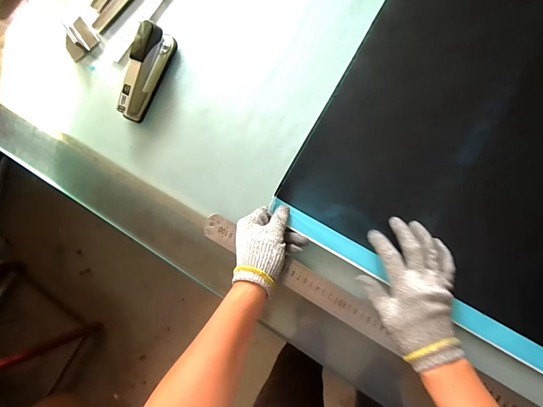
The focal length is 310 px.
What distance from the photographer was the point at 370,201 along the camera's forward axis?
437 mm

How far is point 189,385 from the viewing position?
0.312 metres

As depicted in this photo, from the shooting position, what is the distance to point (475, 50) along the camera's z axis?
1.413ft

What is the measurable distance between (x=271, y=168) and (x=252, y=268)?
0.554ft

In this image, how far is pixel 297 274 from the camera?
1.471 ft

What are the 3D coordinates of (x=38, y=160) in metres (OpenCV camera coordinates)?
(-0.400, -0.074, 0.533)

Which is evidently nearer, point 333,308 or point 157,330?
point 333,308

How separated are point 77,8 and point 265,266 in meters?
0.563

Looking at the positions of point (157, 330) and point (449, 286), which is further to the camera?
point (157, 330)

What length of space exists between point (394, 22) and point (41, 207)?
4.916ft

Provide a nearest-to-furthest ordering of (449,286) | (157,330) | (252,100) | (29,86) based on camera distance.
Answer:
(449,286), (252,100), (29,86), (157,330)

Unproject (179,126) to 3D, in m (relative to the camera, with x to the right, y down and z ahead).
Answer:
(-0.151, -0.126, 0.509)

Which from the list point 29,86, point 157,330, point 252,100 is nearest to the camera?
point 252,100

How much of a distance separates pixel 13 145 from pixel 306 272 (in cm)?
54.8

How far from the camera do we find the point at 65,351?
1315mm

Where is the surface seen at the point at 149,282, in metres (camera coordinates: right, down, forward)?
(-0.490, 0.317, 1.251)

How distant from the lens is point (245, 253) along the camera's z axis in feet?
1.251

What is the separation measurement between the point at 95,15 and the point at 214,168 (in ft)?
1.202

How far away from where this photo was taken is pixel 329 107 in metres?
0.453

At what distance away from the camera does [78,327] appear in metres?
1.334

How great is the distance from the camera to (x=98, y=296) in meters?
1.391

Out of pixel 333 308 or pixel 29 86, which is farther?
pixel 29 86

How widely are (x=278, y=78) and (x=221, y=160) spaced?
160mm
